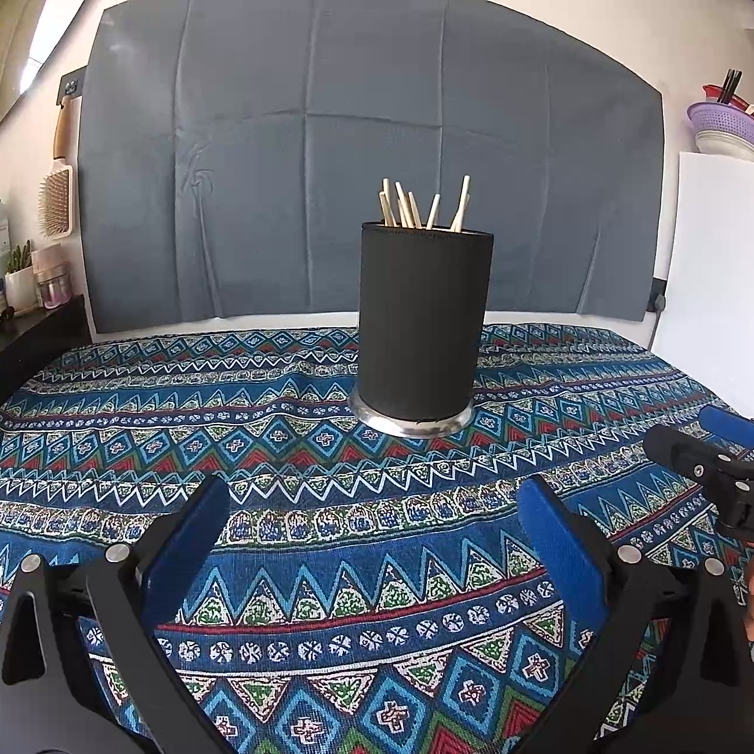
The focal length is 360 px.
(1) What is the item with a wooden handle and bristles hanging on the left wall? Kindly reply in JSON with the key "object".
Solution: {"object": "hairbrush"}
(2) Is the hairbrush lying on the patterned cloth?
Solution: No, the hairbrush is hanging on the wall.
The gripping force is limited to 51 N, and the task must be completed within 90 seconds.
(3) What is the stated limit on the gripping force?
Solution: 51 N
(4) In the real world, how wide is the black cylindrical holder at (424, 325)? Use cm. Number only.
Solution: 9.9
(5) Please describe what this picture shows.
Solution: A black cylindrical container holding light-coloured sticks stands on a table covered with a blue patterned cloth, with a grey sheet hanging behind it and gripper jaws in the foreground.
